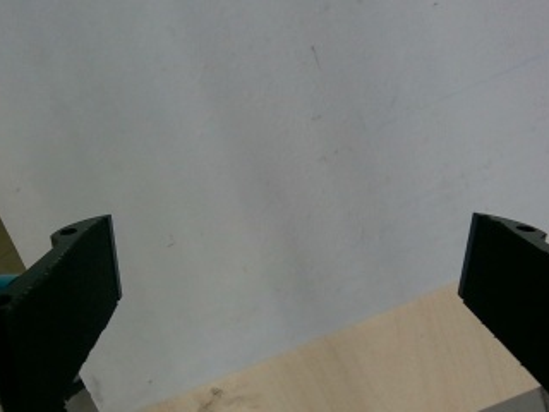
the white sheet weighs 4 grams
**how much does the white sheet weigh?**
the white sheet weighs 4 grams.

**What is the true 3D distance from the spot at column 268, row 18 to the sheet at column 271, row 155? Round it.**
approximately 9 centimetres

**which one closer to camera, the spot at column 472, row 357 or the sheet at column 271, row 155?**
the sheet at column 271, row 155

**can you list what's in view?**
two black gripper fingers, a whitish sheet, a light wood-coloured surface and a bit of something teal at the left edge.

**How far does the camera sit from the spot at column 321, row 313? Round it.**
approximately 26 centimetres

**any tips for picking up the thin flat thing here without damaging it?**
lift it gently by an edge and avoid creasing it.

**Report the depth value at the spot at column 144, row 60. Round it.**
approximately 24 centimetres

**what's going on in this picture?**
a gripper with two black fingers is over a big whitish sheet with some smudges, lying on a light wood-coloured surface.

